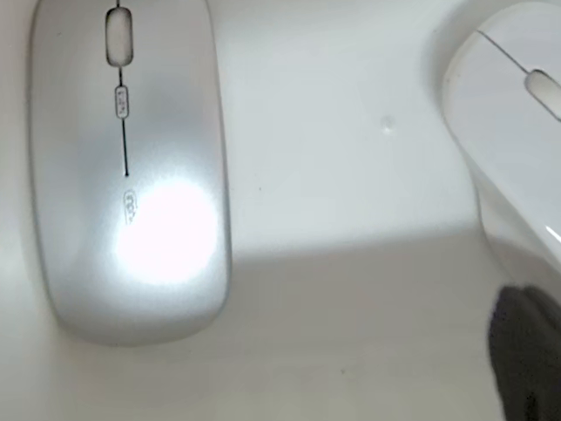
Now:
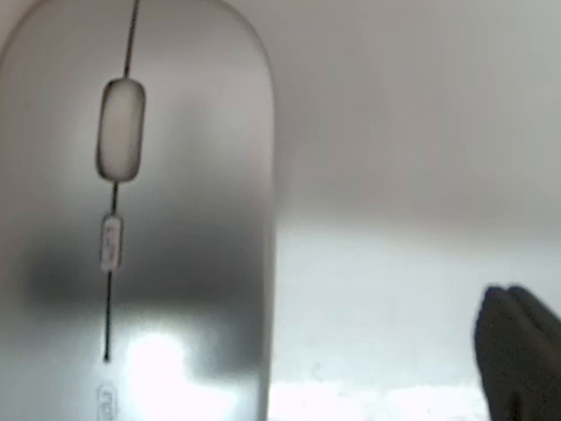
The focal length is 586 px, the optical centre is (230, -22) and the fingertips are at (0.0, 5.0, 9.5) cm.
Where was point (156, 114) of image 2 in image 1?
[139, 25]
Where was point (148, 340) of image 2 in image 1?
[151, 159]
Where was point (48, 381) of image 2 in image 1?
[90, 201]
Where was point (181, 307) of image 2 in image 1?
[170, 136]
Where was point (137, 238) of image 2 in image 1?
[137, 97]
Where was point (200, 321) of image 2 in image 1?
[183, 144]
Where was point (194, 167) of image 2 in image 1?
[166, 53]
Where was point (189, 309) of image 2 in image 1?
[175, 137]
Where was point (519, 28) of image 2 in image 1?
out of view
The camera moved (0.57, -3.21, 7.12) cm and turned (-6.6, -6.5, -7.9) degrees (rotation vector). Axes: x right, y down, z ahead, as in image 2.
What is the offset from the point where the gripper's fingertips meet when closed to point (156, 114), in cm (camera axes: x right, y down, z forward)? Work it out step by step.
Same point in image 1: (139, 25)
Lens distortion: small
With the camera's turn undone = (139, 25) rotated by (6.6, 6.5, 7.9) degrees = (205, -51)
Parallax in y = -51 - 114 = -165 px
Pixels from centre = -51 - (-22) = -29 px
Depth = (focal length · move down - pixels from centre · move ahead) / parallax = (586 · (-3.21) - (-29) · 7.12) / (-165) = (-1881.06 - (-206.48)) / (-165) = -1674.58 / (-165) = 10.1 cm
Right of the camera = (x - centre x) · depth / focal length = (156 - 230) · 10.1 / 586 = -1.3 cm
Down from the camera = (y - centre y) · depth / focal length = (114 - (-22)) · 10.1 / 586 = 2.3 cm
Offset = (right, down, depth) - fingertips = (-1.3, 2.3, 10.1) - (0.0, 5.0, 9.5) = (-1.3, -2.7, 0.6) cm
Between the fingers? no
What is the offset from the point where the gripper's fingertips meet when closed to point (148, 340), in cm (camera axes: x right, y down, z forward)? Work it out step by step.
Same point in image 1: (151, 159)
Lens distortion: small
With the camera's turn undone = (151, 159) rotated by (6.6, 6.5, 7.9) degrees = (200, 78)
Parallax in y = 78 - 340 = -262 px
Pixels from centre = 78 - (-22) = 100 px
Depth = (focal length · move down - pixels from centre · move ahead) / parallax = (586 · (-3.21) - 100 · 7.12) / (-262) = (-1881.06 - 712) / (-262) = -2593.06 / (-262) = 9.9 cm
Right of the camera ≈ -1.4 cm
Down from the camera ≈ 5.7 cm
Offset = (right, down, depth) - fingertips = (-1.4, 5.7, 9.9) - (0.0, 5.0, 9.5) = (-1.4, 0.7, 0.4) cm
Between the fingers? yes
